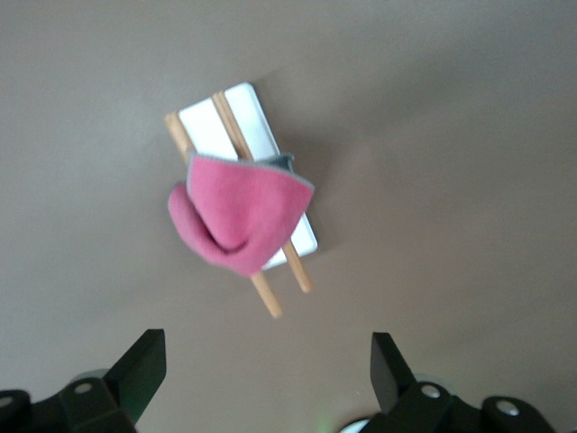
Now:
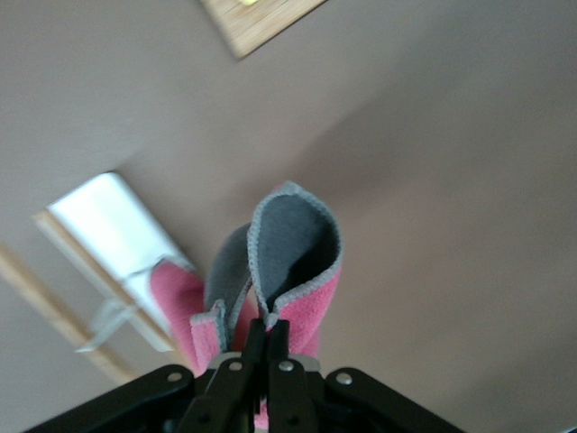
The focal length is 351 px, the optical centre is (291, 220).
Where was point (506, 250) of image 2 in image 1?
out of view
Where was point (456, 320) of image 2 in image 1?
[524, 288]
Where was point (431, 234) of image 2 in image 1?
[521, 198]
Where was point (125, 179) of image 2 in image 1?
[260, 95]
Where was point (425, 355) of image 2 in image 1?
[486, 319]
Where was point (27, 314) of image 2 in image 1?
[136, 213]
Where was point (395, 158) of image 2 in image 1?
[507, 116]
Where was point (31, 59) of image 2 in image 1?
out of view
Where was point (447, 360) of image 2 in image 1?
[506, 328]
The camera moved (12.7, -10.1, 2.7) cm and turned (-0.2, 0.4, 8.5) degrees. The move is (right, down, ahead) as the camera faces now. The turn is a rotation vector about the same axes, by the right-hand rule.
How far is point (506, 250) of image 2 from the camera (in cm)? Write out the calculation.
In image 1: out of view, so can't triangulate
Depth by eye ≈ 48.8 cm
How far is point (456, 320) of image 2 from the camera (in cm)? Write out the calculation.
In image 1: (524, 288)
Lens distortion: small
With the camera's turn undone = (524, 288) rotated by (0.2, -0.4, -8.5) degrees = (528, 252)
Shift in x = 528 - 456 = 72 px
Pixels from centre = 528 - 291 = 237 px
Depth = (focal length * move right - pixels from centre * move ahead) / shift = (351 * 12.7 - 237 * 2.7) / 72 = (4457.7 - 639.9) / 72 = 3817.8 / 72 = 53.0 cm
